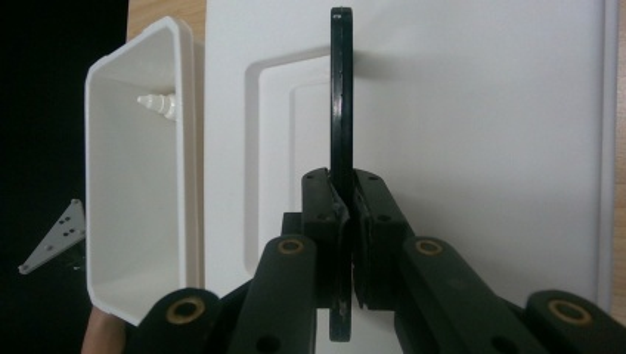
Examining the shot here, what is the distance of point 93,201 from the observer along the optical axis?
0.326 m

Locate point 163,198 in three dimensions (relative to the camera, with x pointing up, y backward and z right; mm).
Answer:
(-24, -380, -177)

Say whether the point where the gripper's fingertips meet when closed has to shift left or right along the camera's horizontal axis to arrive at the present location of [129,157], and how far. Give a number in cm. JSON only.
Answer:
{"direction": "left", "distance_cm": 21.0}

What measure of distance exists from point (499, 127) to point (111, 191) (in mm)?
358

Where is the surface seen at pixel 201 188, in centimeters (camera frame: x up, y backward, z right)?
(-0.7, -23.4, -8.0)

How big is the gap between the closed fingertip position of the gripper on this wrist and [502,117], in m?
0.094

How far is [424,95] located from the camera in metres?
0.164

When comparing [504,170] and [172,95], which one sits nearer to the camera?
[504,170]

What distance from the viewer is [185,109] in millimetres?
221

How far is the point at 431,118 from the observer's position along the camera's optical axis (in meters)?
0.163

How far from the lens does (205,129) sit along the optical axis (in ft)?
0.748

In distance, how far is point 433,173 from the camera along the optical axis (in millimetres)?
164

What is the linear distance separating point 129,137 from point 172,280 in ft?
0.544

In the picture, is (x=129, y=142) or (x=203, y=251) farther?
(x=129, y=142)

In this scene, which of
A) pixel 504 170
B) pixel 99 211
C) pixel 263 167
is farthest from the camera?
pixel 99 211

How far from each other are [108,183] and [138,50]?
0.147m

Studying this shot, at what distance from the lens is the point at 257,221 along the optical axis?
0.708 ft

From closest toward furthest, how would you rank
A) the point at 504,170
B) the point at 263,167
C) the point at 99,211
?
the point at 504,170, the point at 263,167, the point at 99,211

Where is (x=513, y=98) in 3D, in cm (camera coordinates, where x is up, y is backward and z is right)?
(3.6, -14.5, 9.2)

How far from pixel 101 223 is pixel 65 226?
7.9 centimetres

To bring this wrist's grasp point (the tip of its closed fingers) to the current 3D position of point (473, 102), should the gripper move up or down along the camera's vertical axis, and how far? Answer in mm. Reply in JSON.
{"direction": "up", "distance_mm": 44}

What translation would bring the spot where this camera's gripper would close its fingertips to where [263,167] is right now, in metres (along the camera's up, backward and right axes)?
(0.015, -0.102, -0.041)

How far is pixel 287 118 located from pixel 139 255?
26.6 centimetres

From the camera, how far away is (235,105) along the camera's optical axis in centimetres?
21.5

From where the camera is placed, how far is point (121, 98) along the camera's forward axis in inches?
13.49

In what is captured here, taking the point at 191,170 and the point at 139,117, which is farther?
the point at 139,117

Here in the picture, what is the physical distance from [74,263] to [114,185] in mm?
123
